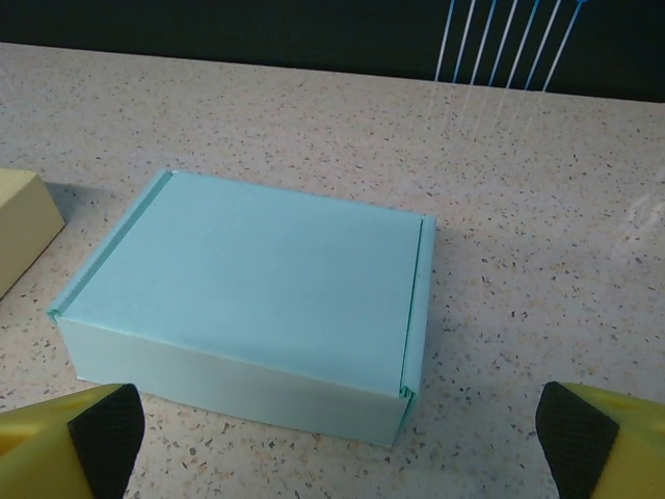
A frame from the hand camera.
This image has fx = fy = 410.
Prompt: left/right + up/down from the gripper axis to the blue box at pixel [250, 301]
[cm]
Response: To line the gripper up with the blue box at pixel [250, 301] in its own frame, it should move 3.7 centimeters left and 2.1 centimeters down.

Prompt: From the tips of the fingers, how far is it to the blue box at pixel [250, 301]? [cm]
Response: About 8.7 centimeters from the blue box at pixel [250, 301].

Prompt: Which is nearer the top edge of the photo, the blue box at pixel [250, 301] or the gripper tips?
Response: The blue box at pixel [250, 301] is nearer the top of the photo than the gripper tips.

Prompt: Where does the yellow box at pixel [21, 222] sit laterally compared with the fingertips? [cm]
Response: It's 17.7 centimeters left.

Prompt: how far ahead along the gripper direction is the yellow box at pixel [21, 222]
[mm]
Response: Estimated 140 millimeters.

